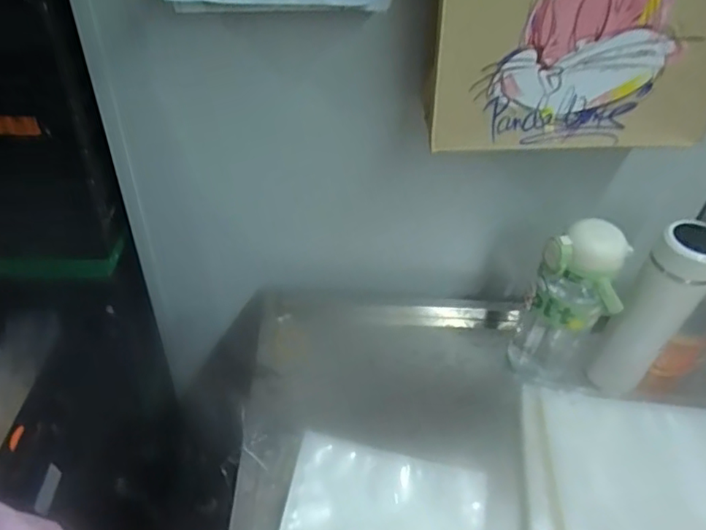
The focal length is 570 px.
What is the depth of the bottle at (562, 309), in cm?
67.4
